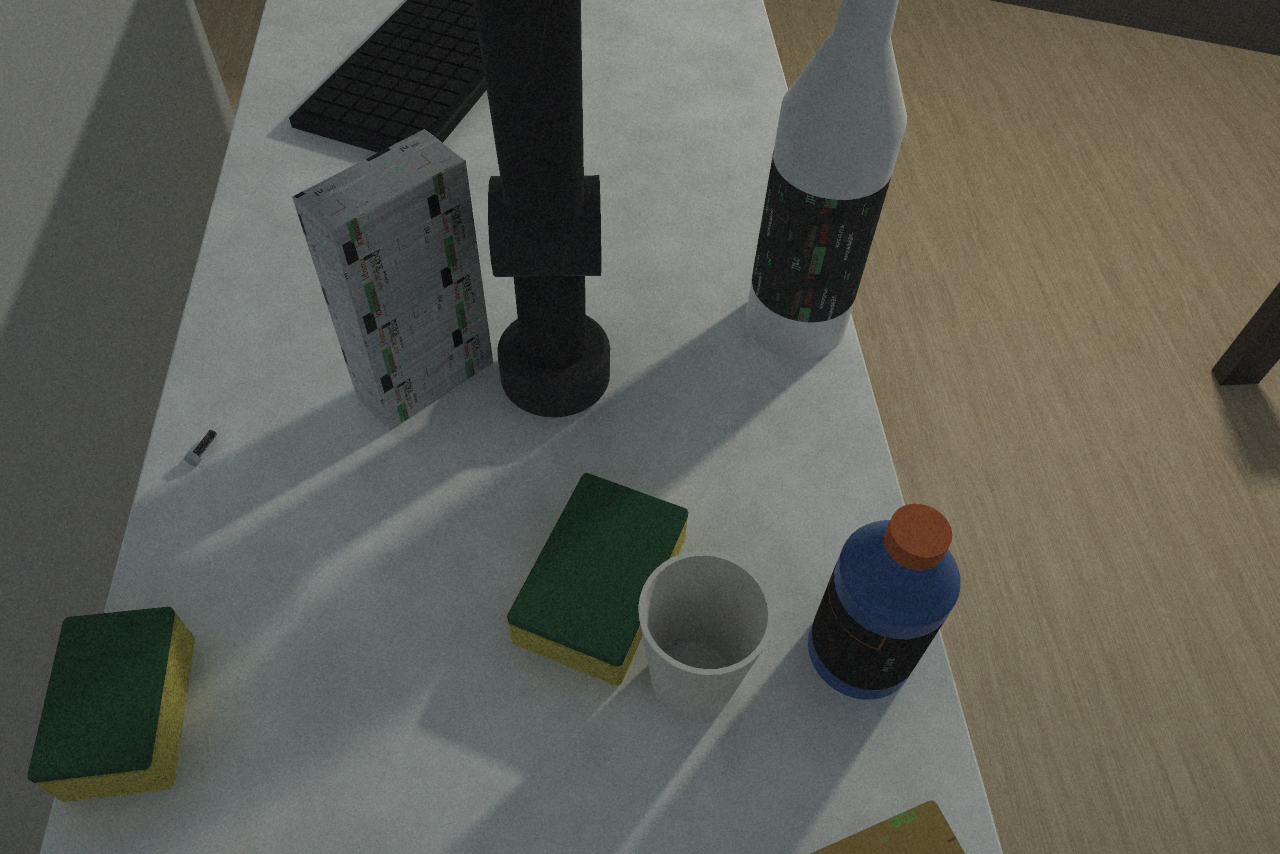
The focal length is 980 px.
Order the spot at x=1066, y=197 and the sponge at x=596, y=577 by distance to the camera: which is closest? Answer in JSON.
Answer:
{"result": "sponge at x=596, y=577"}
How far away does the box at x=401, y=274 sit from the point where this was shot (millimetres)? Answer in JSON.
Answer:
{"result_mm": 585}
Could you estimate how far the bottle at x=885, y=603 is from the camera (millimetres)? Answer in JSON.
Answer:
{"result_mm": 489}
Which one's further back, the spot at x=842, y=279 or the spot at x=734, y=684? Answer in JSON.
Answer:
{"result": "spot at x=842, y=279"}
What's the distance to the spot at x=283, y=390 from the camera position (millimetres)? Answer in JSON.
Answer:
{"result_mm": 690}
